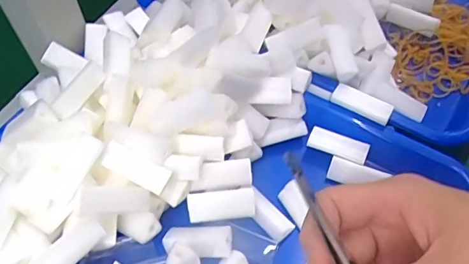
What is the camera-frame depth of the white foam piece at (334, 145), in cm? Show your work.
Edge pixels: (309, 135), (367, 155)
Actual span across the view ~ 4.8 cm
Span in pixels = sqrt((367 - 309)**2 + (155 - 135)**2) = 61 px
Focal length ~ 450 px
Distance from the camera = focal length * actual span / span in pixels = 450 * 4.8 / 61 = 35.4 cm
